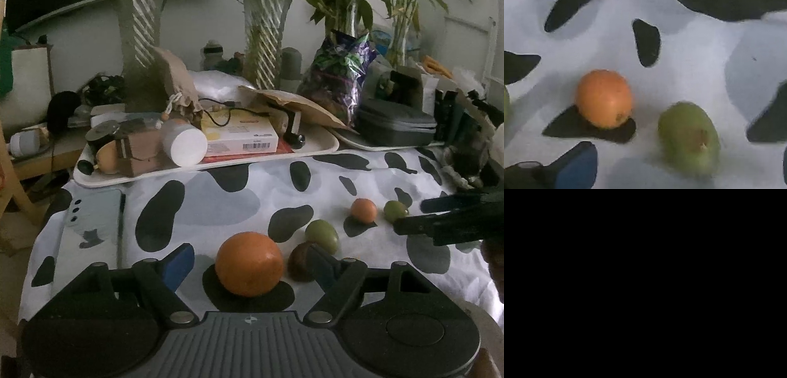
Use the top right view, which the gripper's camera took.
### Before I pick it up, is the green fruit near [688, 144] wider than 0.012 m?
Yes

